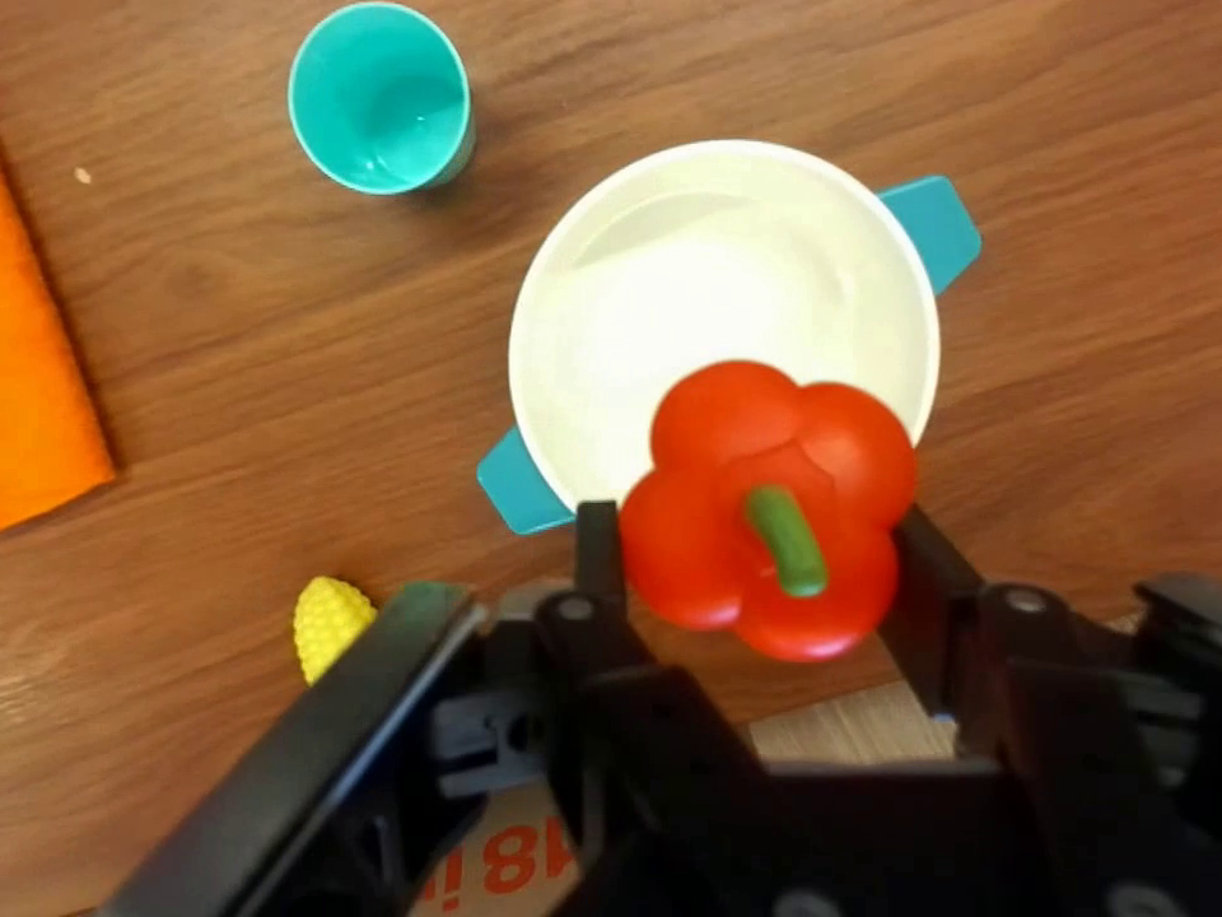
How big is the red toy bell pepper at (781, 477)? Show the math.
Physical span ≈ 4.2 cm
Edges: (732, 626), (813, 385)
Span in the image = sqrt((813 - 732)^2 + (626 - 385)^2) = 254 px
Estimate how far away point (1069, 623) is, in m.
0.121
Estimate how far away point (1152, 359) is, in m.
0.335
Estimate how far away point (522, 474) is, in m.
0.288
